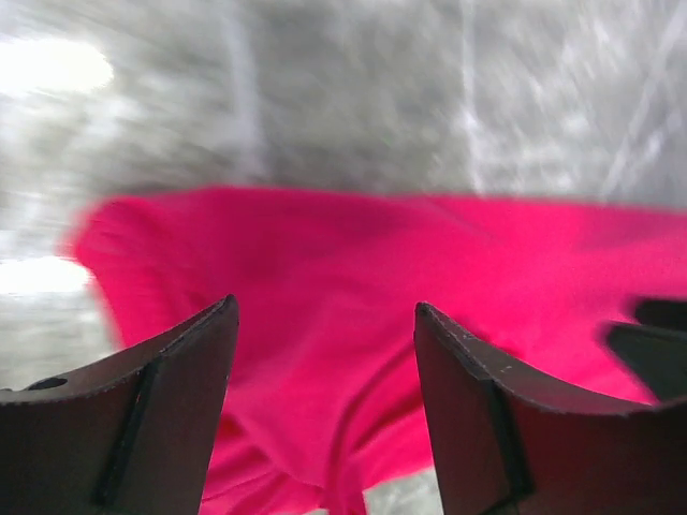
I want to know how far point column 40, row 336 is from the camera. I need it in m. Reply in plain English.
In this image, the depth of point column 40, row 336 is roughly 0.174 meters.

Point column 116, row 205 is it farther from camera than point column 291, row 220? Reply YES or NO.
NO

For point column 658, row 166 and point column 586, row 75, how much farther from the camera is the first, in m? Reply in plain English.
Along the optical axis, point column 658, row 166 is offset behind point column 586, row 75 by 0.054 meters.

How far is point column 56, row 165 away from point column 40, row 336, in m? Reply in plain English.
A straight line from point column 56, row 165 to point column 40, row 336 would be 0.073 meters long.

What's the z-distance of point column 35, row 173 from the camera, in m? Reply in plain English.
In this image, the depth of point column 35, row 173 is roughly 0.152 meters.

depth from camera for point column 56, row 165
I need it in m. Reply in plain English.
Point column 56, row 165 has a depth from the camera of 0.154 meters.

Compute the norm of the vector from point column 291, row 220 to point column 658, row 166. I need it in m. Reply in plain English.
A straight line from point column 291, row 220 to point column 658, row 166 would be 0.264 meters long.

